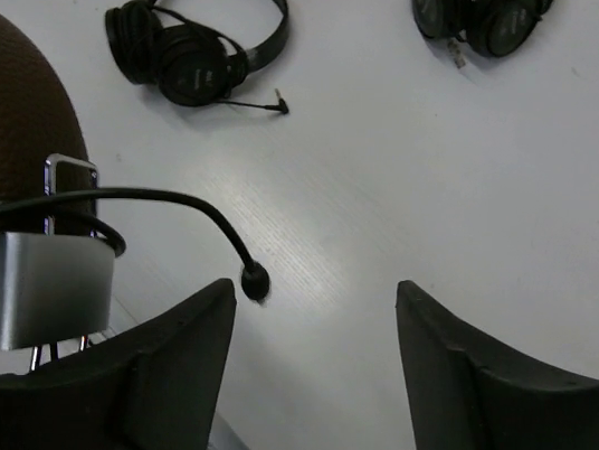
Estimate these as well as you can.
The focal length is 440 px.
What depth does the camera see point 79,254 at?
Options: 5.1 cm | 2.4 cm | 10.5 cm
10.5 cm

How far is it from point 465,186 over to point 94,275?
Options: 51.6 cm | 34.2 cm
34.2 cm

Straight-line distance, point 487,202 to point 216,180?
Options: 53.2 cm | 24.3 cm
24.3 cm

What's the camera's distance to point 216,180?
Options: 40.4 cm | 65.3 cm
40.4 cm

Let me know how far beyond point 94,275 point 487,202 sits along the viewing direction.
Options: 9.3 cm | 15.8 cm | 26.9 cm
26.9 cm

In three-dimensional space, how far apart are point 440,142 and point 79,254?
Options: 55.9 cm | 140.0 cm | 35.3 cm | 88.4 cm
35.3 cm

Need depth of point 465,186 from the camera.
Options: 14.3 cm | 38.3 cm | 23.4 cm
38.3 cm

